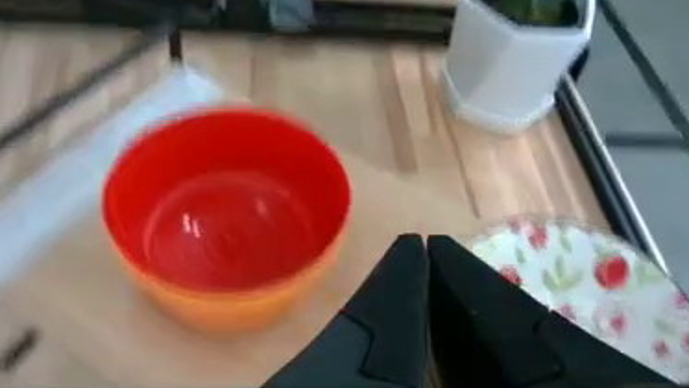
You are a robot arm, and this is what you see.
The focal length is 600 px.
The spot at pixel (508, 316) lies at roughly 2.9 inches from the camera.
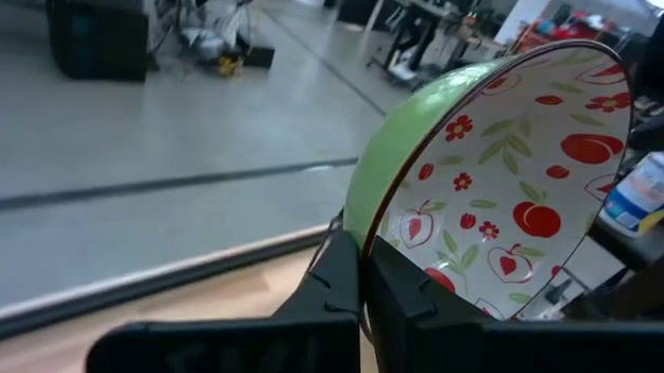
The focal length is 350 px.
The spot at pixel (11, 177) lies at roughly 57.0 inches from the camera.
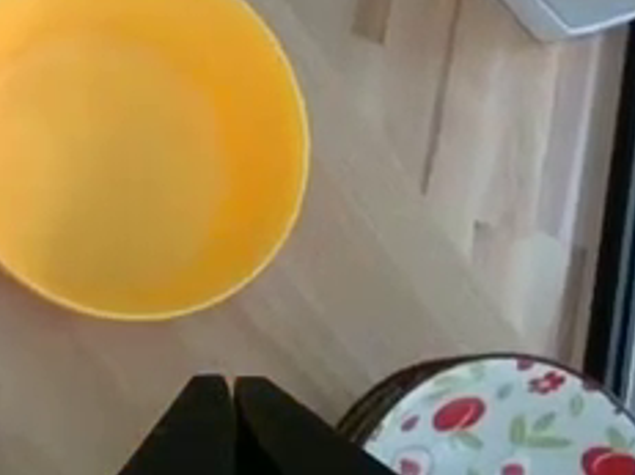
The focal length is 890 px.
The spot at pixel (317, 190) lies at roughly 14.0 inches from the camera.
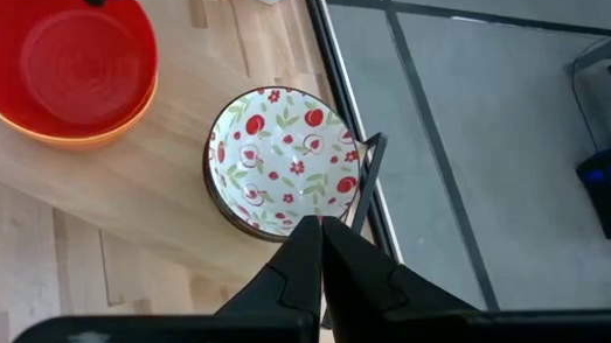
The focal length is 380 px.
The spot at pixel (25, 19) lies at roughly 10.7 inches from the camera.
